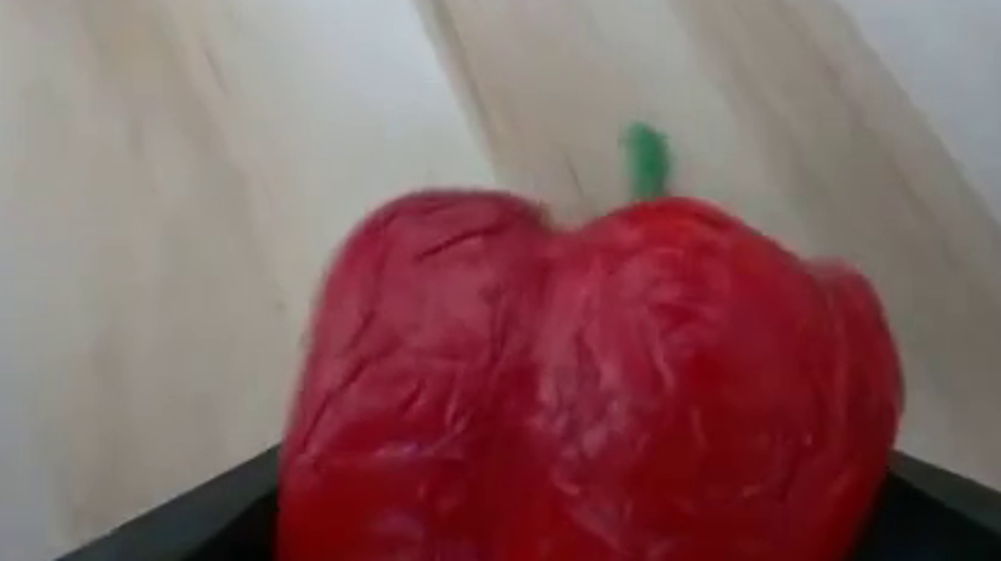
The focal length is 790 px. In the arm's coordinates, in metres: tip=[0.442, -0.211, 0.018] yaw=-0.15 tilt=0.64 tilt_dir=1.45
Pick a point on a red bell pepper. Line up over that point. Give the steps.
Red bell pepper: pixel (572, 469)
Where the gripper would land: (579, 468)
Error right in the picture ≈ -0.003 m
Error up in the picture ≈ -0.005 m
Picture right, in the arm's axes = (cos(yaw), sin(yaw)) = (cos(-0.15), sin(-0.15)) = (0.989, -0.149)
Picture up, in the arm's axes = (-sin(yaw), cos(yaw)) = (0.149, 0.989)
Move = error right × picture right + error up × picture up = -0.003 × (0.989, -0.149) + (-0.005) × (0.149, 0.989) = (-0.004, -0.004) m
Goal = tip + move = (0.442, -0.211) + (-0.004, -0.004) = (0.438, -0.215) m
Length of the move = √((-0.004)² + (-0.004)²) = 0.006 m
Lined up to begin with (within 0.02 m)? 0.006 < 0.02, so yes
